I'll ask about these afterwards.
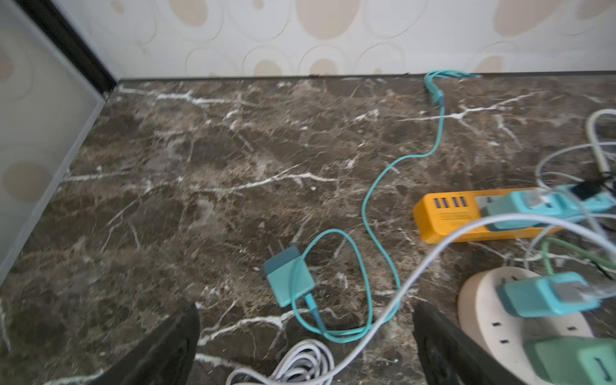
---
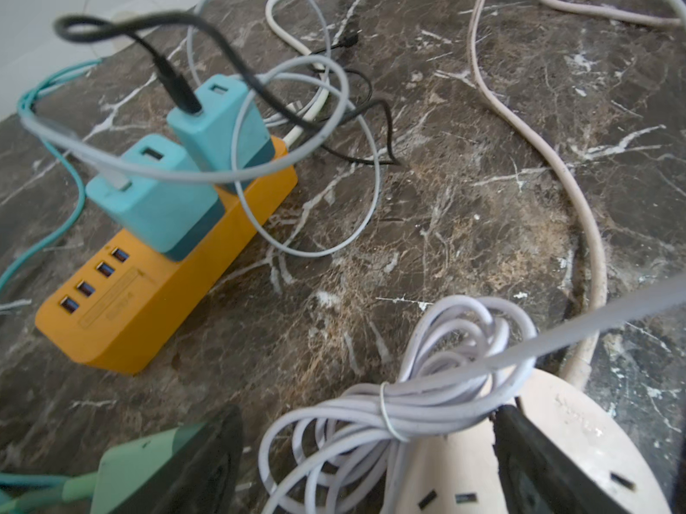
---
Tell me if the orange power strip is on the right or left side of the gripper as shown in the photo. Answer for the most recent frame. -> Left.
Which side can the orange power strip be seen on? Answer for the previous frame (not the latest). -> Right.
